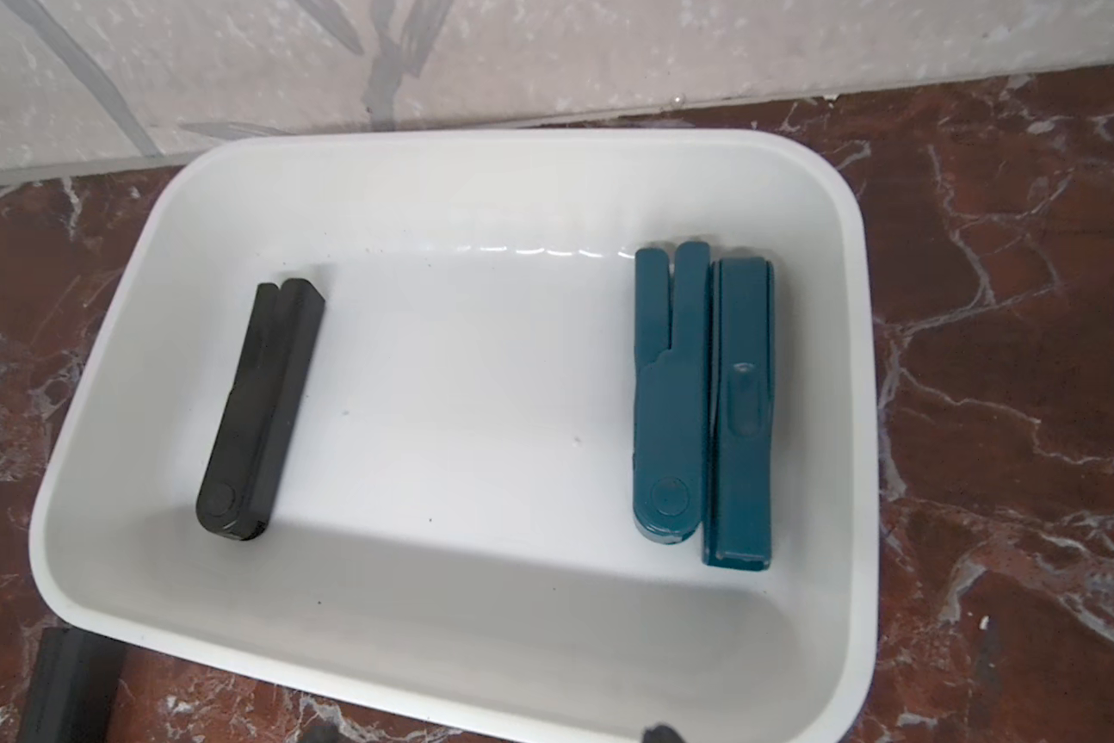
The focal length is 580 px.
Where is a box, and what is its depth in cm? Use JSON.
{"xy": [461, 417], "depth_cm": 32.1}
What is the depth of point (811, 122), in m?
0.340
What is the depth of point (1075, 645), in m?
0.235
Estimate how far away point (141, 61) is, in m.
0.405
